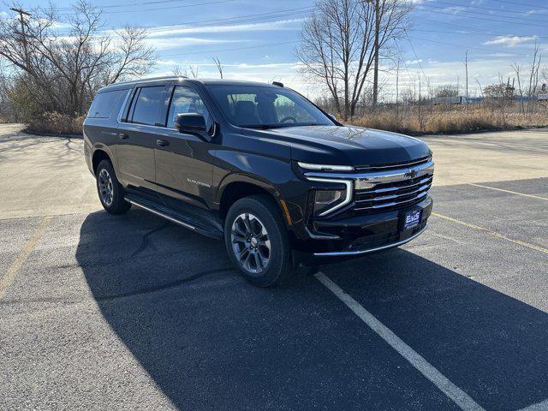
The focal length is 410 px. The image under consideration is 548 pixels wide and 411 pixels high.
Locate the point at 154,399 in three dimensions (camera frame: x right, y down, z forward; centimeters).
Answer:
(-70, 113, 239)

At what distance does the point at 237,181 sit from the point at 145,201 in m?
2.02

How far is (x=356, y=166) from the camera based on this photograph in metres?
3.23

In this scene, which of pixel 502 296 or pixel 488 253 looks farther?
pixel 488 253

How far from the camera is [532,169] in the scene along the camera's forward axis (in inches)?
440

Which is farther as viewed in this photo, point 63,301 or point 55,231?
point 55,231

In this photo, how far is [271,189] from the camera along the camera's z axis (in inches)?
136

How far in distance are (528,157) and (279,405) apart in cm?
1436

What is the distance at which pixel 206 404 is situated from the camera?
92.3 inches

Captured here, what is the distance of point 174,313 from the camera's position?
3.37 meters

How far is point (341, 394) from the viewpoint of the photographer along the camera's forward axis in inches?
95.6

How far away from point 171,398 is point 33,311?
68.0 inches

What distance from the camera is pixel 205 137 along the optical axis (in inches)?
160

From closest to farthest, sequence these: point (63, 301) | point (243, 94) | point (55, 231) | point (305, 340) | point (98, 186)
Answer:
point (305, 340)
point (63, 301)
point (243, 94)
point (55, 231)
point (98, 186)

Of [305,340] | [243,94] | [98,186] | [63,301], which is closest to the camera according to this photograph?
[305,340]

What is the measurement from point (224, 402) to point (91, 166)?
538 cm

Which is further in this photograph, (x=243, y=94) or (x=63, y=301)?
(x=243, y=94)

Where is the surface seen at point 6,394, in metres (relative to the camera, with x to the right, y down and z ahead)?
(-1.58, 1.11, 2.41)

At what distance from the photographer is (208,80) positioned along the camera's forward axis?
14.8 ft

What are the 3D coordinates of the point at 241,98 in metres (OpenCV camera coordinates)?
(-0.35, -1.17, 4.44)

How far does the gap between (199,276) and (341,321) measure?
1.53m

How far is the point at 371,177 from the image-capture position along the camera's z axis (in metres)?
3.28

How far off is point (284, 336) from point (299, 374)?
0.46m
